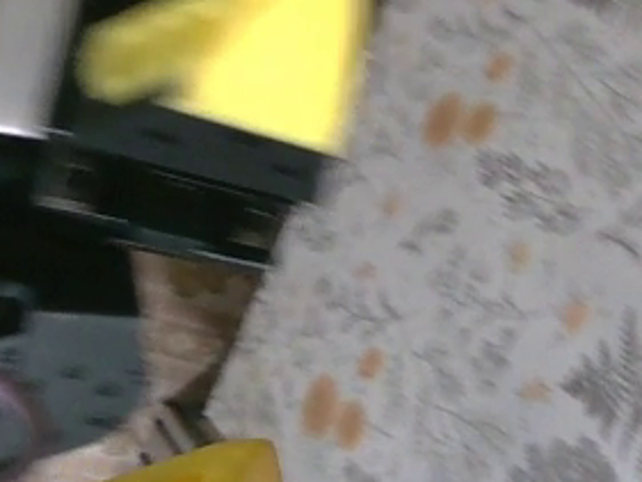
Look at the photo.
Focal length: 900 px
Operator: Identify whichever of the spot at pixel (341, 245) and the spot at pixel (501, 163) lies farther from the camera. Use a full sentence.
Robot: Depth comparison of the spot at pixel (341, 245) and the spot at pixel (501, 163): the farther is the spot at pixel (341, 245).
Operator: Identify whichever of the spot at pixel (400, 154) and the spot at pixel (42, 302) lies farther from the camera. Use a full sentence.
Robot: Depth comparison of the spot at pixel (400, 154) and the spot at pixel (42, 302): the farther is the spot at pixel (400, 154).
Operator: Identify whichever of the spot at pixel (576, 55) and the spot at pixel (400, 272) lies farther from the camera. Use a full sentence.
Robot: Depth comparison of the spot at pixel (576, 55) and the spot at pixel (400, 272): the farther is the spot at pixel (400, 272).
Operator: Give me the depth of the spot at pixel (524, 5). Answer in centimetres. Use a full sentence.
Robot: The z-distance from the camera to the spot at pixel (524, 5) is 55.1 cm.
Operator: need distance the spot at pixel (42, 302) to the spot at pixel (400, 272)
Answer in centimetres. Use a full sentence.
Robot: Between the spot at pixel (42, 302) and the spot at pixel (400, 272), the distance is 30.3 cm.
